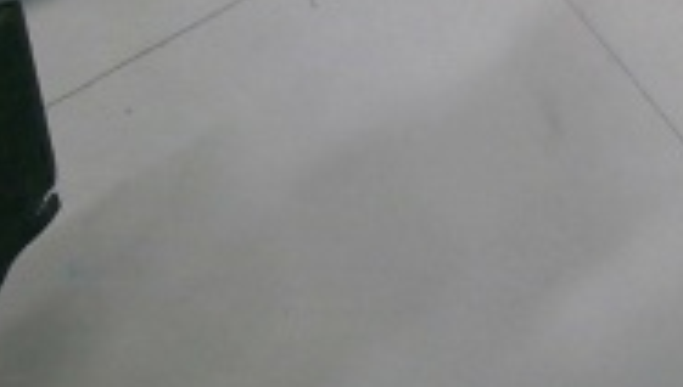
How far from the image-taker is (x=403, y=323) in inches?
4.98

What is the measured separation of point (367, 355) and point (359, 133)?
3.6 centimetres

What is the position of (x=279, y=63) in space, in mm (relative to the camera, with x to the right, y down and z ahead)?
(-10, -22, 135)

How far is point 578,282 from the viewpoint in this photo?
0.434 feet

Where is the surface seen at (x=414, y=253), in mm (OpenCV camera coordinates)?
(12, 9, 130)

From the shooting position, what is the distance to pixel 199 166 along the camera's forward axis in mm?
128

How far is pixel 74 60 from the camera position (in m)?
0.129

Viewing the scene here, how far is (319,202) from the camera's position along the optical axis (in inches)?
5.10

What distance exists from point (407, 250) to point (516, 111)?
33 mm

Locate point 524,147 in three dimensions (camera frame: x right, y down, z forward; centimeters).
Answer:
(3.2, -0.8, 13.7)

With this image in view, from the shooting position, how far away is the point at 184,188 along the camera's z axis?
0.127 meters

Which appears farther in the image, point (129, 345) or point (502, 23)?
point (502, 23)

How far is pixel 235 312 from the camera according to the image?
4.85 inches

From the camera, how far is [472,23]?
0.467 ft

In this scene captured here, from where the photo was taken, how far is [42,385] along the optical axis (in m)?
0.117

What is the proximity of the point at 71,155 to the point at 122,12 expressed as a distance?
2.6 centimetres

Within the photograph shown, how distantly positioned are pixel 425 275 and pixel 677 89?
62 millimetres

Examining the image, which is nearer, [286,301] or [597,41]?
[286,301]

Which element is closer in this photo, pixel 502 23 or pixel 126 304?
pixel 126 304

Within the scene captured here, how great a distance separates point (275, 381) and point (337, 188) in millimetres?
31

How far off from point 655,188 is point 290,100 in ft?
0.217
